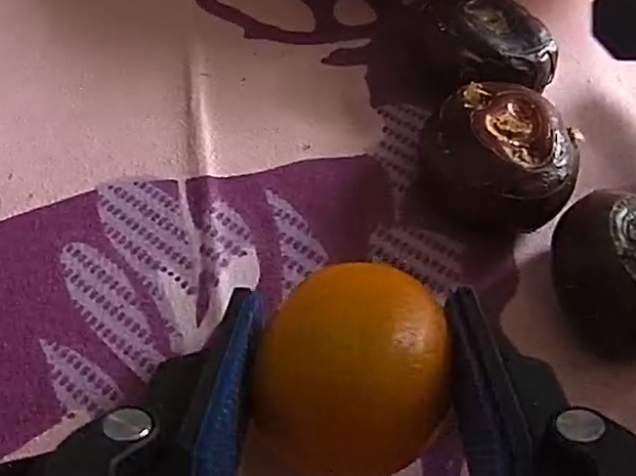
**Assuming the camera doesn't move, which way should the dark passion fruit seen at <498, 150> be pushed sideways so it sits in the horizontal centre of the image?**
left

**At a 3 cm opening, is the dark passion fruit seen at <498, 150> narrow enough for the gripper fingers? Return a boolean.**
False

